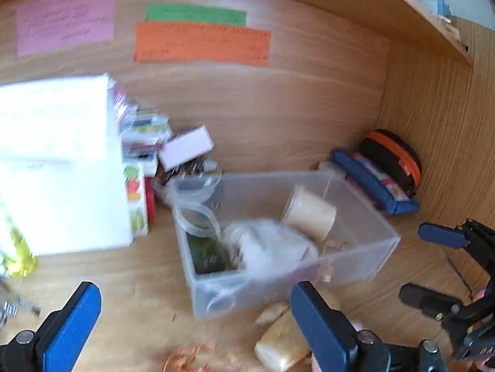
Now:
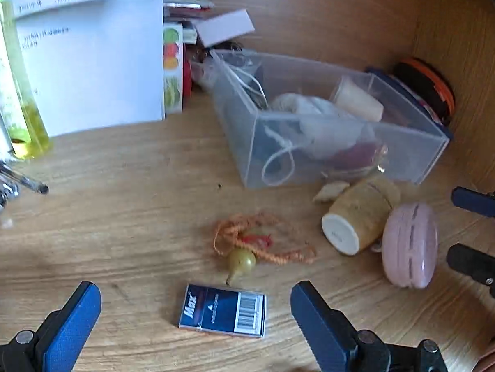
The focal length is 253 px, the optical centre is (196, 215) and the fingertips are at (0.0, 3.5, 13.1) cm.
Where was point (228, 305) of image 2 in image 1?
out of view
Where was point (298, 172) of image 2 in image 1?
[242, 300]
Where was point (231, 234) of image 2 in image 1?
[176, 367]
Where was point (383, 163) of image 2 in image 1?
[330, 272]
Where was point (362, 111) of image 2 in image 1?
[312, 222]
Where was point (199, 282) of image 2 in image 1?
out of view
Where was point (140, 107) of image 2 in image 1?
[109, 236]
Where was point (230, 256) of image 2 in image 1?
out of view
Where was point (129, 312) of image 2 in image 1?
out of view
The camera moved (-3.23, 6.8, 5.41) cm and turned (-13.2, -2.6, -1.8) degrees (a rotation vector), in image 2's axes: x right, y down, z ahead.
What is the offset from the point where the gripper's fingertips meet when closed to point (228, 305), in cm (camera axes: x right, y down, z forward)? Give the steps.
Match in image 1: out of view, so can't triangulate
Depth ≈ 13.5 cm
Right of the camera ≈ 1.8 cm
Down from the camera ≈ 5.0 cm
From the fingertips = (right, down, depth) - fingertips = (1.8, 5.0, 13.5) - (0.0, 3.5, 13.1) = (1.8, 1.5, 0.4) cm
Between the fingers? maybe
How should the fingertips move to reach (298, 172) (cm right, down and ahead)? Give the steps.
Match in image 1: (242, 300)
Lens distortion: too large to triangulate
Depth ≈ 19.6 cm
Right of the camera ≈ 8.5 cm
Down from the camera ≈ -3.6 cm
From the fingertips = (right, down, depth) - fingertips = (8.5, -3.6, 19.6) - (0.0, 3.5, 13.1) = (8.5, -7.1, 6.5) cm
Between the fingers? no
